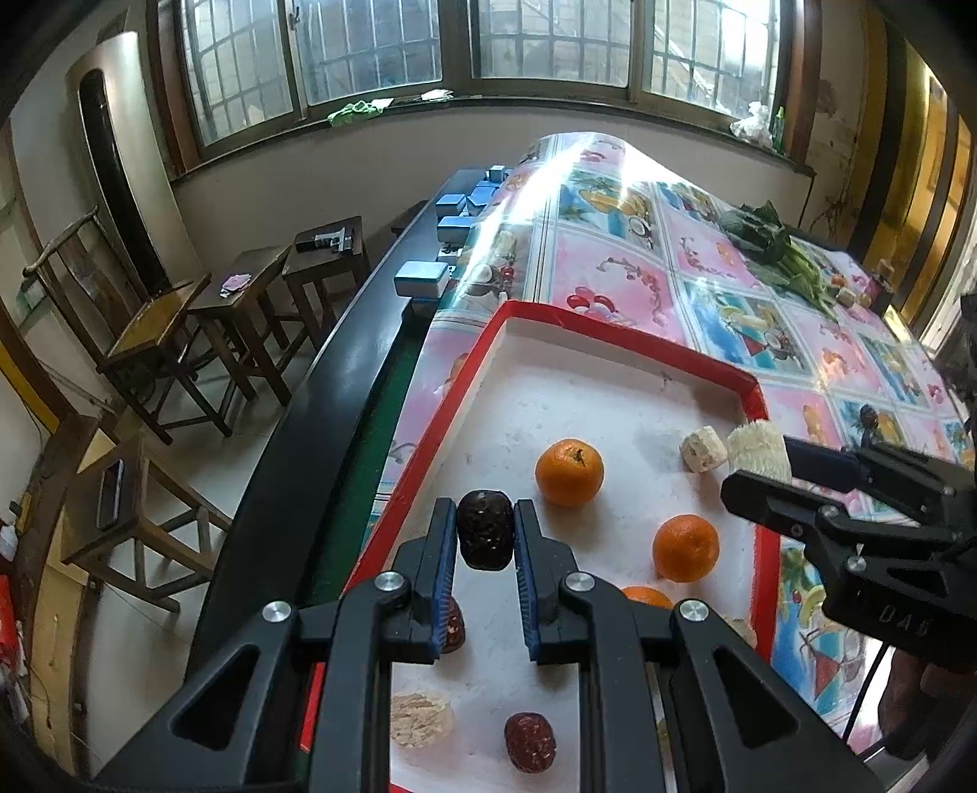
i wonder if the smooth round fruit at (571, 466) is wider than 8.5 centimetres -> no
What distance is there between the wrinkled date at (486, 521) and the smooth round fruit at (571, 466)? -> 8.0 centimetres
